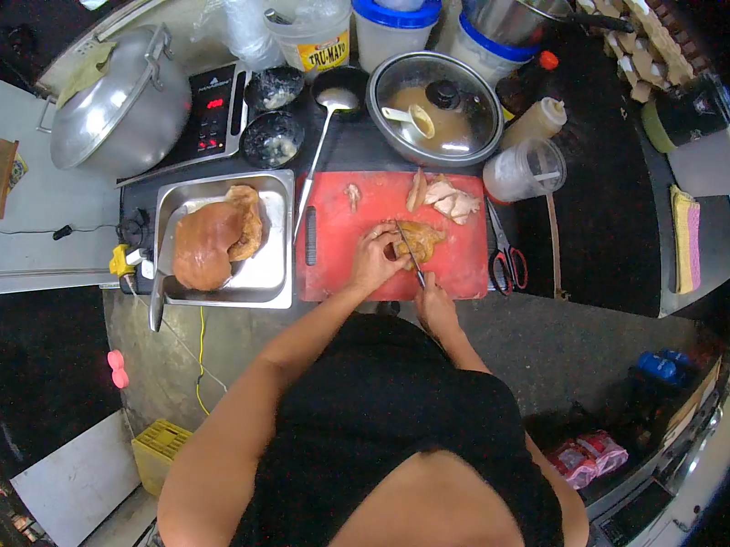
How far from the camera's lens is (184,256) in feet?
1.49

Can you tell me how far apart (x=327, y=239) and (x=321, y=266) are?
5.2 centimetres

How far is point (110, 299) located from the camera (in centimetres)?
127.8

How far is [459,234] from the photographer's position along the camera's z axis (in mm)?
556

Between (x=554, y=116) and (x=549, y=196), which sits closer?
(x=554, y=116)

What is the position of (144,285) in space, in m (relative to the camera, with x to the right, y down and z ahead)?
(-0.532, 0.025, 0.526)

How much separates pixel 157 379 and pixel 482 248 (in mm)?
1858

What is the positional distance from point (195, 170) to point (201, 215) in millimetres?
139

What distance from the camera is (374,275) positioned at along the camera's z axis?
46.9cm

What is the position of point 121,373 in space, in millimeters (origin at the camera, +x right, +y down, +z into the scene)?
(-1641, 676, 1272)

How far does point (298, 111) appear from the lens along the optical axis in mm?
485

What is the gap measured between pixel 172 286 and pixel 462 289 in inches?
24.12

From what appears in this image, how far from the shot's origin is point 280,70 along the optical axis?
0.50 m

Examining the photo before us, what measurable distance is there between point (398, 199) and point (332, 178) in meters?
0.14

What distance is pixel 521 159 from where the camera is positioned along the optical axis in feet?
1.30

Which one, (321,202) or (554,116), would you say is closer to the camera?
(554,116)

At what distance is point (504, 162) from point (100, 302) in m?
2.23

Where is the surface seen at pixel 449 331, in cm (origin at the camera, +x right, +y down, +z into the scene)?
(14.3, 9.5, 44.7)

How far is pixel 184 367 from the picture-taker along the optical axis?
130.0cm

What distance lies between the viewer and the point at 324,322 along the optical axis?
0.40m
